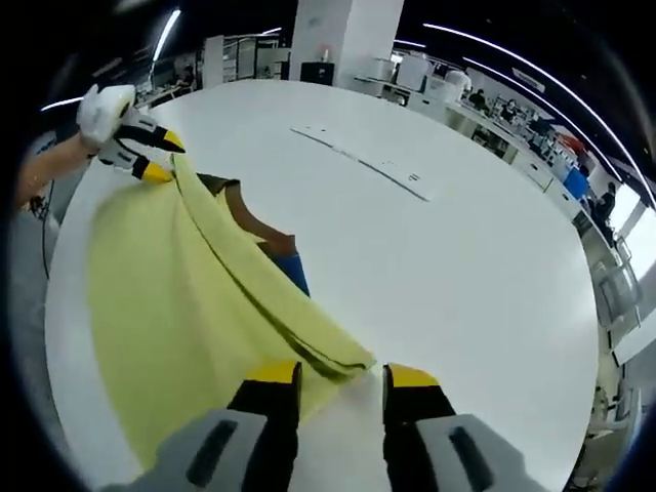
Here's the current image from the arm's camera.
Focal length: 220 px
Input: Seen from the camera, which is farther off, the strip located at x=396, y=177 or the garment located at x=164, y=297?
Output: the strip
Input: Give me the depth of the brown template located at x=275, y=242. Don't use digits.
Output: eighteen centimetres
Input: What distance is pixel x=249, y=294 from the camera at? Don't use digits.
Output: fourteen centimetres
